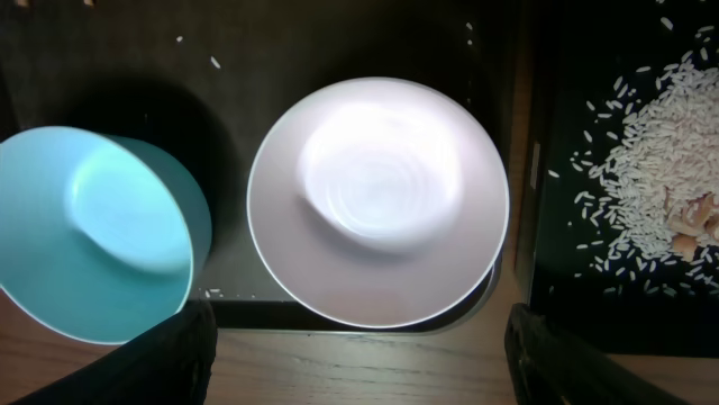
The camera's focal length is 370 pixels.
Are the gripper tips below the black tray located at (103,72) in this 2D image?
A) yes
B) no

A

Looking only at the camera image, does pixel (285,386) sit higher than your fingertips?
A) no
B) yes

A

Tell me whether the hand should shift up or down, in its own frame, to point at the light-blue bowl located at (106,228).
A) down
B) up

A

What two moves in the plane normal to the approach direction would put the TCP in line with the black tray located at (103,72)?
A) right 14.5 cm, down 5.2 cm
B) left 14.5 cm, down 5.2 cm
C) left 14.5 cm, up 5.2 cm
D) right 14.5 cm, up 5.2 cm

C

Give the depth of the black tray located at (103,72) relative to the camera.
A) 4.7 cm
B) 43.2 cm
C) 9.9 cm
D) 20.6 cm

D

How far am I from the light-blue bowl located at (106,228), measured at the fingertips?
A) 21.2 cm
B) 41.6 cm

A

